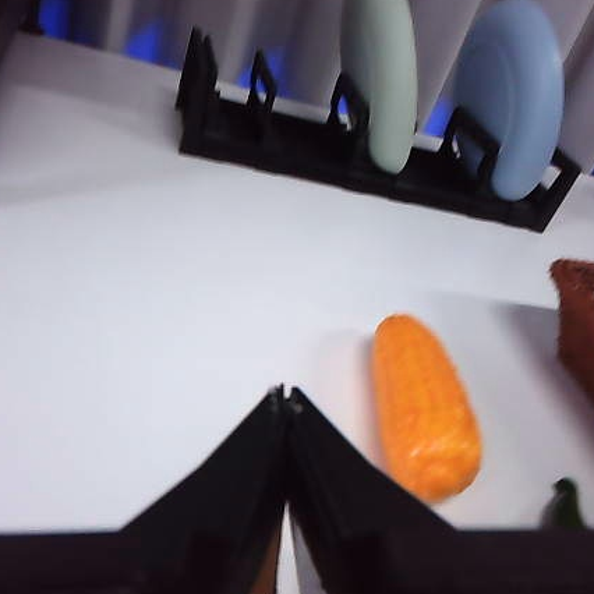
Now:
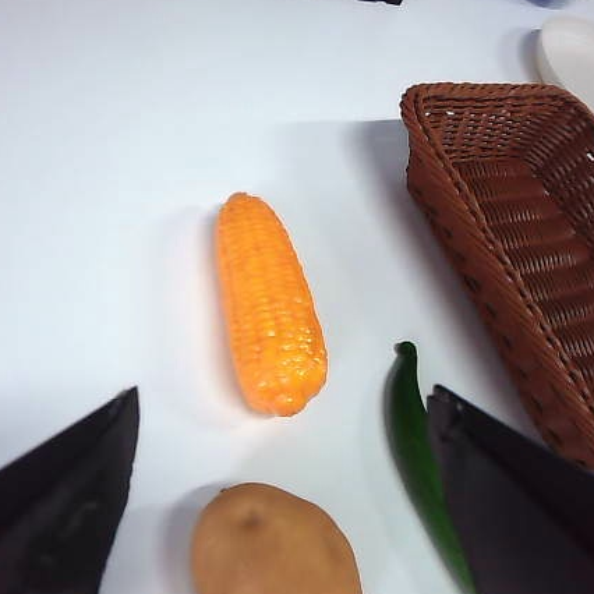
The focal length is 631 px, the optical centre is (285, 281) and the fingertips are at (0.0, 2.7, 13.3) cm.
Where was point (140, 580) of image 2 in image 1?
out of view
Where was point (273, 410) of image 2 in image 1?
[426, 488]
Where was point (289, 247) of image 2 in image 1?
[444, 350]
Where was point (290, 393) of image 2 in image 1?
[444, 462]
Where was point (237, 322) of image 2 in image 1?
[391, 401]
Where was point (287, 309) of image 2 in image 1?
[442, 389]
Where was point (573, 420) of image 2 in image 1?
out of view
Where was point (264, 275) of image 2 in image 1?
[419, 362]
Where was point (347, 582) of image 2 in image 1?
out of view
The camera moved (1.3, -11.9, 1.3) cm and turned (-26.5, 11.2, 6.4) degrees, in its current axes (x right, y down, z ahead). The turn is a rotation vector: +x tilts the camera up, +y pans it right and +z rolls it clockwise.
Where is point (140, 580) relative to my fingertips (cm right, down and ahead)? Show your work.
Match in image 1: out of view, so can't triangulate
Estimated depth ~ 27.7 cm
Right of the camera = (x - centre x) * depth / focal length = (140 - 285) * 27.7 / 631 = -6.4 cm
Down from the camera = (y - centre y) * depth / focal length = (580 - 281) * 27.7 / 631 = 13.1 cm
Offset = (right, down, depth) - fingertips = (-6.4, 13.1, 27.7) - (0.0, 2.7, 13.3) = (-6.4, 10.4, 14.4) cm
Would closing now pinch that exact spot? no
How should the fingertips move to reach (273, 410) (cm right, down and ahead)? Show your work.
Match in image 1: (426, 488)
Lens distortion: small
Without the rotation = (426, 488) rotated by (26.5, -11.2, -6.4) degrees = (301, 178)
Disparity in y = 178 - 410 = -232 px
Pixels from centre = 178 - 281 = -103 px
Depth = (focal length * move down - pixels from centre * move ahead) / disparity = (631 * (-11.9) - (-103) * 1.3) / (-232) = (-7508.9 - (-133.9)) / (-232) = -7375 / (-232) = 31.8 cm
Right of the camera = (x - centre x) * depth / focal length = (273 - 285) * 31.8 / 631 = -0.6 cm
Down from the camera = (y - centre y) * depth / focal length = (410 - 281) * 31.8 / 631 = 6.5 cm
Offset = (right, down, depth) - fingertips = (-0.6, 6.5, 31.8) - (0.0, 2.7, 13.3) = (-0.6, 3.8, 18.5) cm
Would closing now pinch that exact spot? no
